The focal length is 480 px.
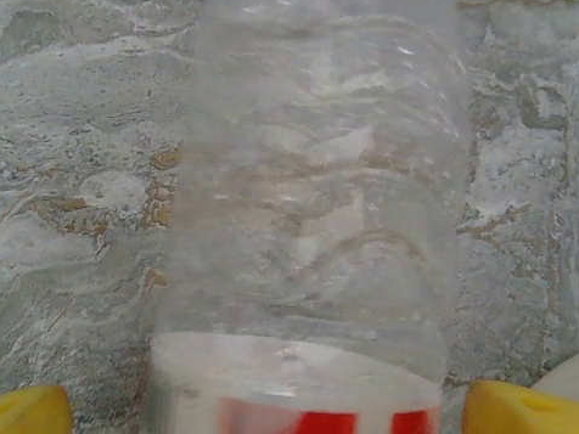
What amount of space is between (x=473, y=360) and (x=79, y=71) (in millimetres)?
163

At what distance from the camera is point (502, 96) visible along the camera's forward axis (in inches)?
7.40

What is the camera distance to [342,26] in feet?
0.522

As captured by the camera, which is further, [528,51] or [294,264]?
[528,51]

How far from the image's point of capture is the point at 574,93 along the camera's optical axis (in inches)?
8.01

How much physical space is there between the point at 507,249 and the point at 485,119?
50mm

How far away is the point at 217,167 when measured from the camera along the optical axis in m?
0.141

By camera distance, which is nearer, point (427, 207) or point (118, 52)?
point (118, 52)

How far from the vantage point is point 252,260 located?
139 millimetres

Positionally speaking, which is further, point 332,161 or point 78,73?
point 332,161

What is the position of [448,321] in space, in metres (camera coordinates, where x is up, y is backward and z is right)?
(-0.037, -0.173, 0.056)

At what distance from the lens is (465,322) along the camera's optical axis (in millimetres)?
176

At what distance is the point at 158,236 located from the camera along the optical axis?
134 millimetres

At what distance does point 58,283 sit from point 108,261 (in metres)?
0.014

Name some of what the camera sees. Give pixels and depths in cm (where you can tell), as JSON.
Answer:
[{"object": "table", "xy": [9, 181], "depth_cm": 11.9}, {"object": "clear red-labelled bottle", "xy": [320, 219]}]

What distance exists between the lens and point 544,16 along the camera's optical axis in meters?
0.198

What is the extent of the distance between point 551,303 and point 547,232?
0.092 ft

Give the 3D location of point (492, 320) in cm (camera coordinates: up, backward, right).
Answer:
(-3.9, -18.1, 7.5)
